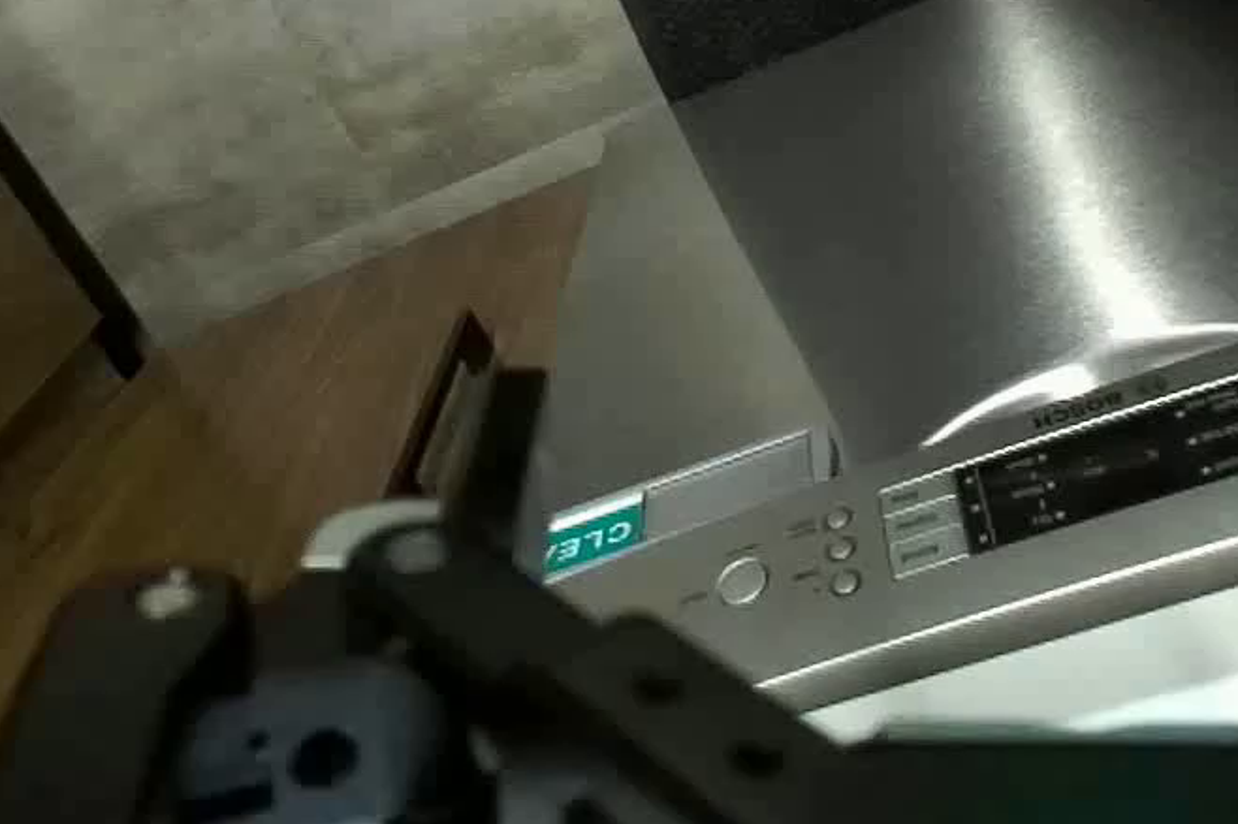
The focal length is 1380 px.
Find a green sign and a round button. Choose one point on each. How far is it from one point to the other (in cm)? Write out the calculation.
Green sign: pixel (593, 533), depth ~ 62.8 cm
Round button: pixel (744, 576), depth ~ 54.4 cm
Gap across the image ~ 6.3 cm
Depth gap = 62.8 - 54.4 = 8.4 cm
Total distance = sqrt(gap across the image**2 + depth gap**2) = sqrt(6.3**2 + 8.4**2) = 10.5 cm
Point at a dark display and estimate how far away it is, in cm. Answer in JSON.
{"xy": [1212, 435], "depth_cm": 49.5}
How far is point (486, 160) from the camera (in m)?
1.292
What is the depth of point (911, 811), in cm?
7.7
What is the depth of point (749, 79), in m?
1.140
